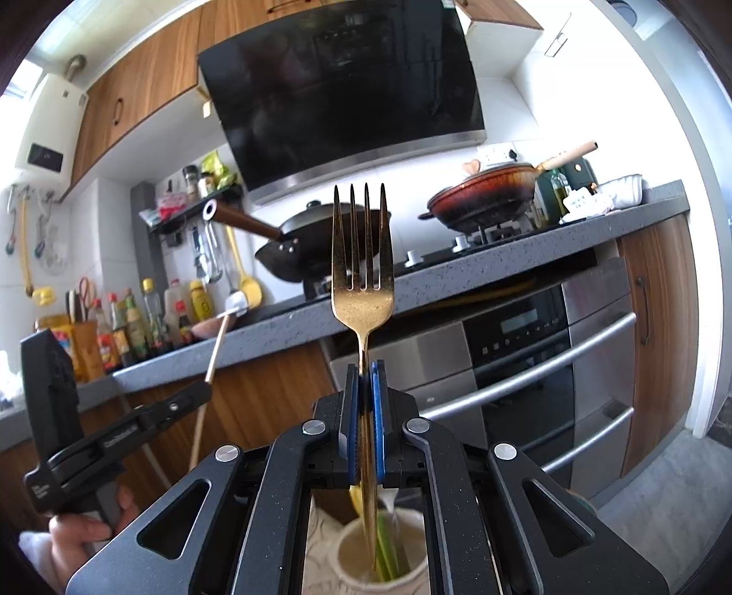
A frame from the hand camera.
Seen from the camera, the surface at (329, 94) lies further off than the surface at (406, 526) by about 55.2 cm.
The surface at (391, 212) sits 93.5 cm from the camera.
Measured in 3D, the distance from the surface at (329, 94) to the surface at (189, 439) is 100.0 cm.
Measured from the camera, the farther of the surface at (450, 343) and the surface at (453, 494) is the surface at (450, 343).
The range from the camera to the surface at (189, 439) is 41.0 cm.
